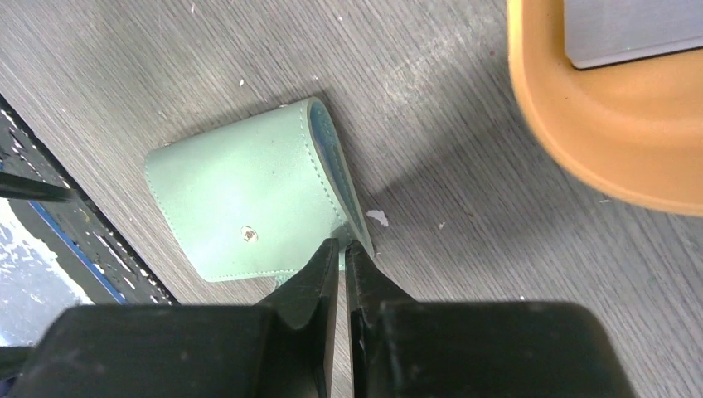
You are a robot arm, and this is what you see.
Should the oval orange dish at (597,133) go down or up in the frame in order to reach the pale grey credit card at (630,28)? up
if the pale grey credit card at (630,28) stays where it is, does the gripper have to go left to line up with it? no
Should the robot move its gripper left or right to get away from the oval orange dish at (597,133)? left
